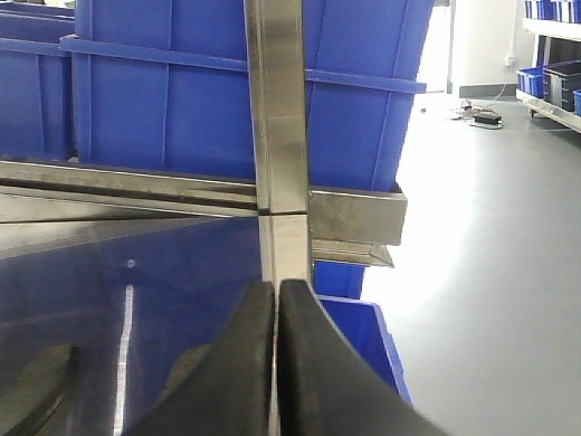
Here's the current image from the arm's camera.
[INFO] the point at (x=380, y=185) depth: 76.2 cm
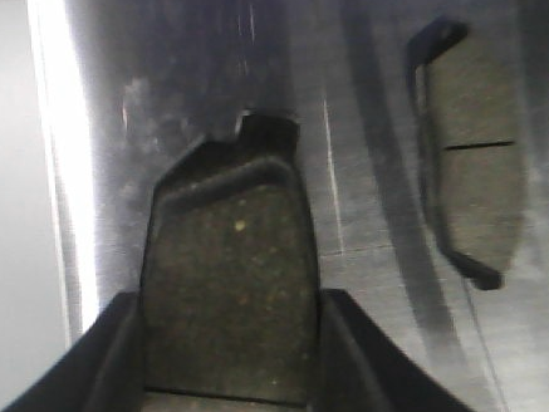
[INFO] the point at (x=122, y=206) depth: 27.7 cm
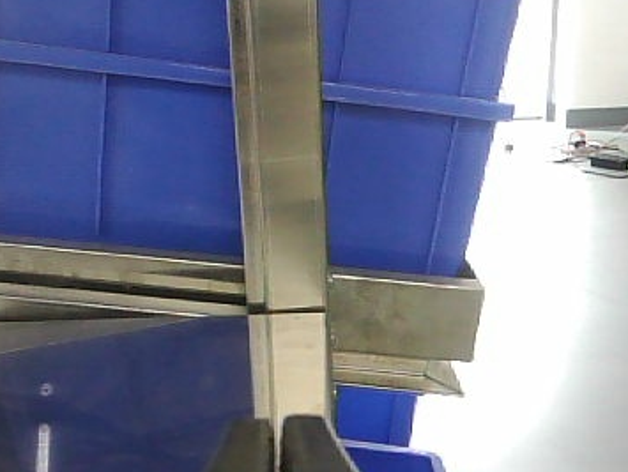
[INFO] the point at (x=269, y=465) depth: 10.7 cm
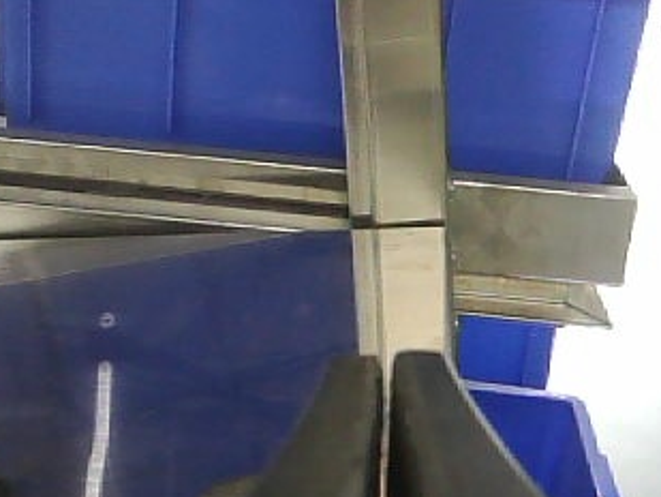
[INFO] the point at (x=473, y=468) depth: 9.3 cm
